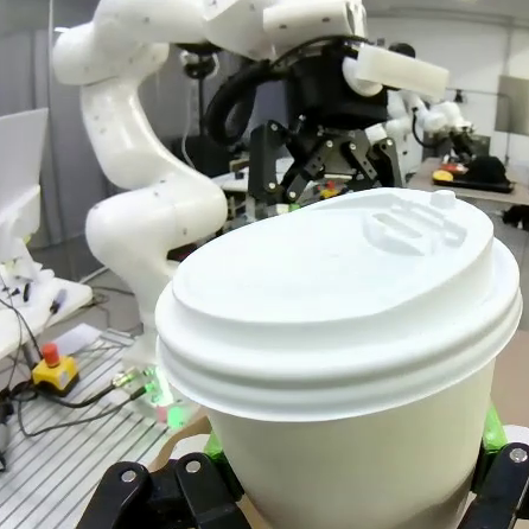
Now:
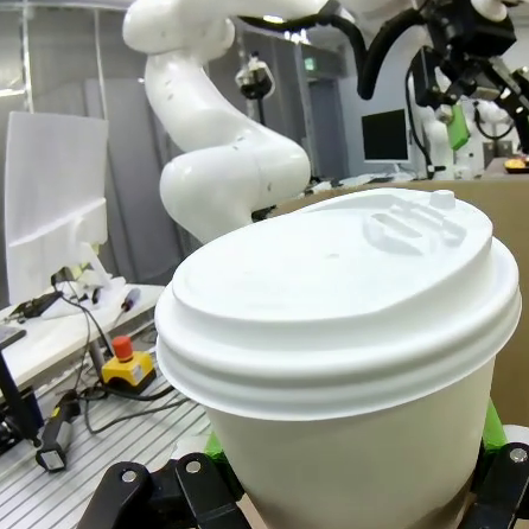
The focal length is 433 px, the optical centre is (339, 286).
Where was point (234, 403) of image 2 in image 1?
on the gripper
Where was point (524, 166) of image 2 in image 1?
[452, 179]
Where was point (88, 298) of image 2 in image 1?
[19, 293]
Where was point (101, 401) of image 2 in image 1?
[32, 402]
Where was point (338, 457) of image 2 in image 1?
moved
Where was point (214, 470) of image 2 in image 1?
on the gripper
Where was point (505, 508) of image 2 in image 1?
on the gripper
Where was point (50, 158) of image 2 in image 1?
out of view
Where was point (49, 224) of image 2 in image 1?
out of view
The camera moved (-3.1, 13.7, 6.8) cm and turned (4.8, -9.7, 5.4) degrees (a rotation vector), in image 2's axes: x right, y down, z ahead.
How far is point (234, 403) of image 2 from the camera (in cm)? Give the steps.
Same point in image 1: it moves with the camera, so can't triangulate
Depth by eye ≈ 7.2 cm
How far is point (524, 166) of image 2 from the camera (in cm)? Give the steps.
Same point in image 1: (452, 179)
Lens distortion: too large to triangulate
Depth by eye ≈ 182.8 cm
